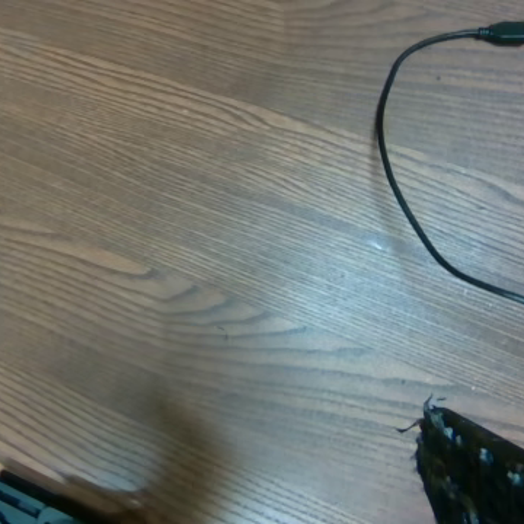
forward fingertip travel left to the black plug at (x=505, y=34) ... 34.9 centimetres.
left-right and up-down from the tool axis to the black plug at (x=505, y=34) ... Right: 25.2 centimetres, up: 7.2 centimetres.
